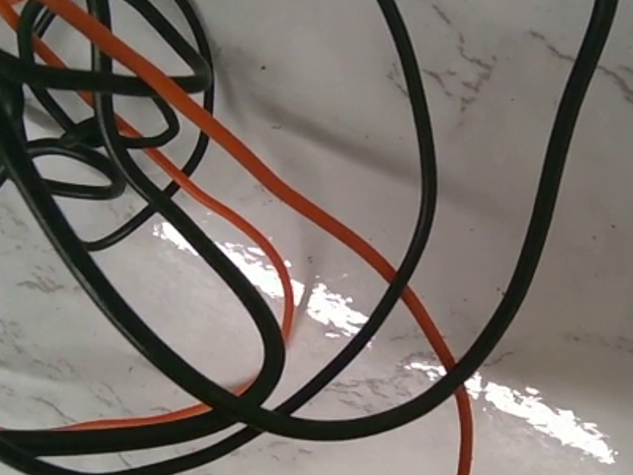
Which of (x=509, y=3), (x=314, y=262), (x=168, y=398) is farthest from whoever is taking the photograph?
(x=168, y=398)

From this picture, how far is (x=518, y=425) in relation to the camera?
11.4cm

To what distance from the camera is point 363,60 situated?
0.354 ft

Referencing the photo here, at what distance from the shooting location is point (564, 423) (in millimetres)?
110

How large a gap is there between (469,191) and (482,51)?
2.3 centimetres

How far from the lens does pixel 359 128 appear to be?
0.364 feet

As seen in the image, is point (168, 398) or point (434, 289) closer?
point (434, 289)

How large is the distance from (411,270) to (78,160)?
0.236 ft

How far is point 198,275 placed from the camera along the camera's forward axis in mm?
131

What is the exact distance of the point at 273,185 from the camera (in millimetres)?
116

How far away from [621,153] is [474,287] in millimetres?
33

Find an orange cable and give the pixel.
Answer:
[352,239]

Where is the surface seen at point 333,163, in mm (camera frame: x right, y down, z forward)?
(3, -13, 114)

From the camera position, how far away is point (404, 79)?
4.17 inches

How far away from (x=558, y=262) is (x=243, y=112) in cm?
6.3

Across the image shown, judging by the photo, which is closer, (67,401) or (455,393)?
(455,393)

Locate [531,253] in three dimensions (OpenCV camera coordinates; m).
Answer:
(0.036, 0.003, 0.102)

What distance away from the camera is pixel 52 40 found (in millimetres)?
128
